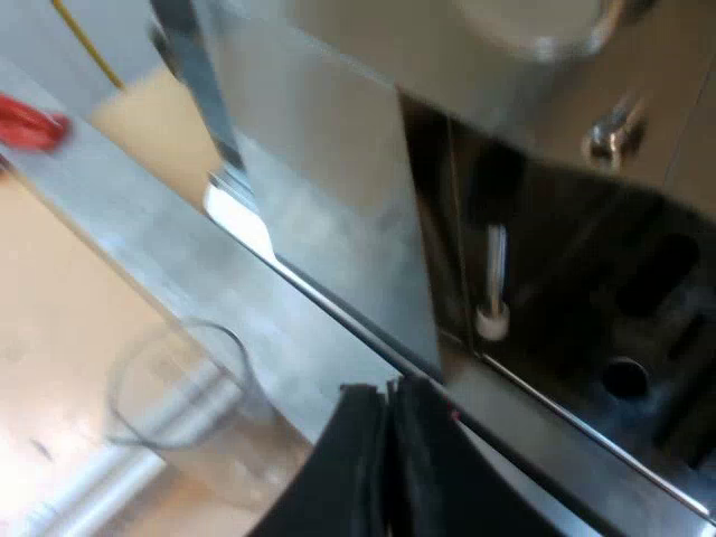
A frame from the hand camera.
What's the length of the vector from the surface at x=629, y=49 to the surface at x=547, y=412, in inches? Use a full sentence.
Answer:
The distance from the surface at x=629, y=49 to the surface at x=547, y=412 is 7.6 inches.
Depth estimate for the surface at x=87, y=140, please. Answer in inches. Tell me briefly.
Answer:
The surface at x=87, y=140 is at a depth of 16.5 inches.
The surface at x=361, y=24 and the surface at x=105, y=499: distance, in inches? Use a full sentence.
Answer:
The vector from the surface at x=361, y=24 to the surface at x=105, y=499 has a length of 9.8 inches.
How far is the surface at x=404, y=204 away from the surface at x=87, y=140, in inches? Use a full sentence.
Answer:
Measured point to point, the surface at x=404, y=204 and the surface at x=87, y=140 are 11.0 inches apart.
Tell me how far into the scene the surface at x=244, y=37 sits, measured from the camera. Answer in inches. Use a full sentence.
Answer:
Seen from the camera, the surface at x=244, y=37 lies at a depth of 8.9 inches.
